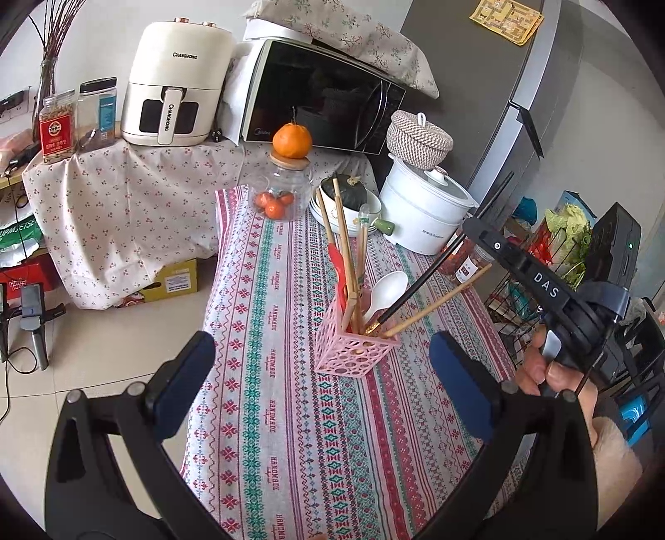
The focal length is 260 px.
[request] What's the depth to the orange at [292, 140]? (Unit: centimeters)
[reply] That's 44 centimeters.
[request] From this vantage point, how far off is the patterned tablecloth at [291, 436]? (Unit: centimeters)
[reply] Close to 23 centimeters.
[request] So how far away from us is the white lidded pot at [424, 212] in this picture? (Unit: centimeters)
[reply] The camera is 52 centimeters from the white lidded pot at [424, 212].
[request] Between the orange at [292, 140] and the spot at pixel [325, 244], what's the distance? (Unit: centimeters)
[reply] About 22 centimeters apart.
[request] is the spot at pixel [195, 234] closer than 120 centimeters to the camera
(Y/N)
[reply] Y
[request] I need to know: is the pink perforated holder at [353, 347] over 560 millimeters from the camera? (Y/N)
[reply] N
